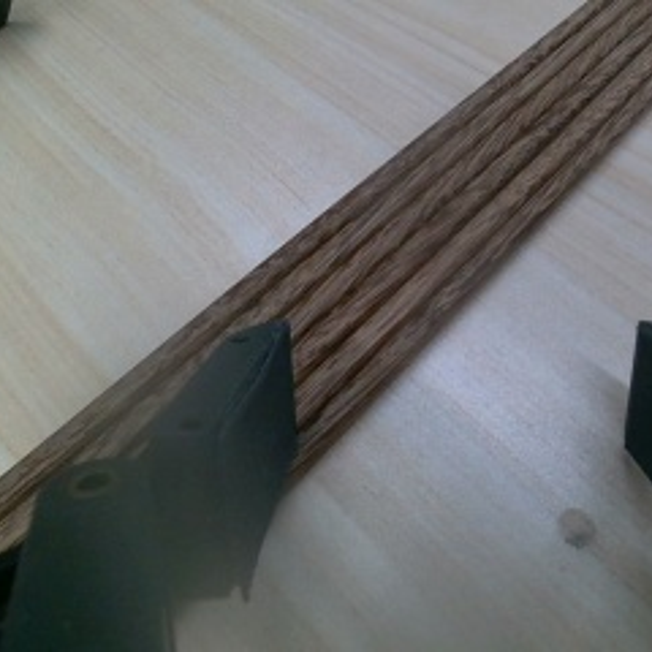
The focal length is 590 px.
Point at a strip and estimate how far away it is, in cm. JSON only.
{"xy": [474, 221], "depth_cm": 12.7}
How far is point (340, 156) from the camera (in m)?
0.143
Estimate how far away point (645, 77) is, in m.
0.144
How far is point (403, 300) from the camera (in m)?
0.120
